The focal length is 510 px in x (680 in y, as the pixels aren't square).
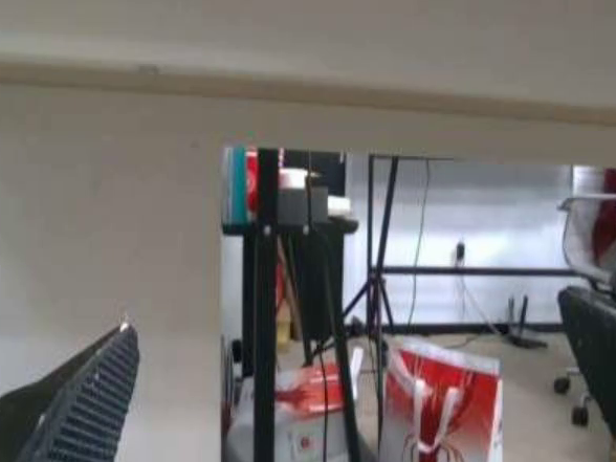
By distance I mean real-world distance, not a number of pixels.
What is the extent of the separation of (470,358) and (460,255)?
186.8 cm

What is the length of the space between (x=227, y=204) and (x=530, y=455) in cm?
122.0

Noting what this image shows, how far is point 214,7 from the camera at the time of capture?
24.8 cm

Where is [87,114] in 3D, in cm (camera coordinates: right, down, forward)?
(-27.4, -10.8, 63.9)

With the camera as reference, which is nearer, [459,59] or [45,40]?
[45,40]

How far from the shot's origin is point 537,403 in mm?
2081

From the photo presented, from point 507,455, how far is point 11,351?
4.755 ft

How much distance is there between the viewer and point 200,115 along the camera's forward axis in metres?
0.665

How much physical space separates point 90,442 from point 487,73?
0.799 feet

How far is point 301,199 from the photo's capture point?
98.0 cm

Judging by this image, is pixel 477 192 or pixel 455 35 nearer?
pixel 455 35

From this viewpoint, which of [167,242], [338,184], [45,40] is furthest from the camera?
[338,184]

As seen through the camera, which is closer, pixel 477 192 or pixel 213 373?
pixel 213 373

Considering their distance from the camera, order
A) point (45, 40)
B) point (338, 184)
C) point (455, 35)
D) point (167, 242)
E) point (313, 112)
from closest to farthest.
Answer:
point (45, 40) → point (455, 35) → point (313, 112) → point (167, 242) → point (338, 184)

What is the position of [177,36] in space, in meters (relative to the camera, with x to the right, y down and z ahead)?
(-0.061, -0.068, 0.244)

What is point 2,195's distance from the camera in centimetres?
74.2

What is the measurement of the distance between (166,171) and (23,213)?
21.2 centimetres

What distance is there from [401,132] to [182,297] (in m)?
0.382

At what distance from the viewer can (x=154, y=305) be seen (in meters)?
0.792

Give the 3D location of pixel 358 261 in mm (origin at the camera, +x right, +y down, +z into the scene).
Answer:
(286, 134, 2896)

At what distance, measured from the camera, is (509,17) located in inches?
10.68

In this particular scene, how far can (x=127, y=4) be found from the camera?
23.9cm

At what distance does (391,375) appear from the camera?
1.377 m
